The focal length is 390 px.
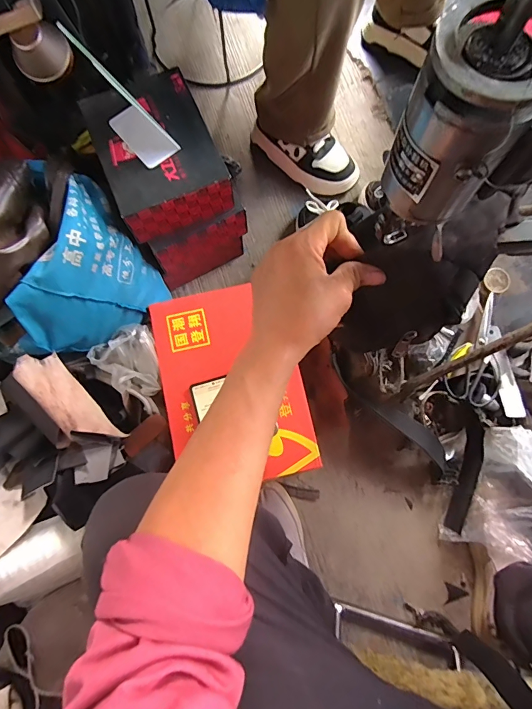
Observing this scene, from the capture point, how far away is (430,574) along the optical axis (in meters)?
0.66

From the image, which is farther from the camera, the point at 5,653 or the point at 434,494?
the point at 434,494

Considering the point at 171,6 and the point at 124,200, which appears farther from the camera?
the point at 171,6

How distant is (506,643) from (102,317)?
2.469ft

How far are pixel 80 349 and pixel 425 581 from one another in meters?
0.68

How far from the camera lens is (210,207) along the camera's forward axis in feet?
1.99

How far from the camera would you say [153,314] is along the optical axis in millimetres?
630

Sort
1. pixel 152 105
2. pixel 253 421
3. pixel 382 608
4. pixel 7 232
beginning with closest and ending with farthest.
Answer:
pixel 253 421
pixel 7 232
pixel 152 105
pixel 382 608

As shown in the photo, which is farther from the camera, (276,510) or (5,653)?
(276,510)

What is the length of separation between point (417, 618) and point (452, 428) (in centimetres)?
31.2

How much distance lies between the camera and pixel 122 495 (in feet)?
1.20

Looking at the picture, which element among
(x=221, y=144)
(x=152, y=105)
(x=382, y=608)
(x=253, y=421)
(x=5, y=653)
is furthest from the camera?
(x=221, y=144)

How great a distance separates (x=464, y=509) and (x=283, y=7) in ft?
2.61

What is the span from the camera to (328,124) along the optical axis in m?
0.70

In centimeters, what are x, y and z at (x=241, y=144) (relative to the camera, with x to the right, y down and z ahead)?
(-5.2, -43.9, 81.8)

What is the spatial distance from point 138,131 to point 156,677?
618mm

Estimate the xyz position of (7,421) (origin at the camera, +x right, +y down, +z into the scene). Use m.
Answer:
(-0.373, 0.097, 0.563)

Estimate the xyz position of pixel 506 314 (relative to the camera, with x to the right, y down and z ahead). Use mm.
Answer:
(468, -77, 761)

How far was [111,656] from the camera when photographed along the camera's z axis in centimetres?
21.0

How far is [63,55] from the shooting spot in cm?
53.4

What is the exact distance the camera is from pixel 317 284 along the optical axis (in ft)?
1.01

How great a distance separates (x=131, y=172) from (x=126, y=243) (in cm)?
9.9

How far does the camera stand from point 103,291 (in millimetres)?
571
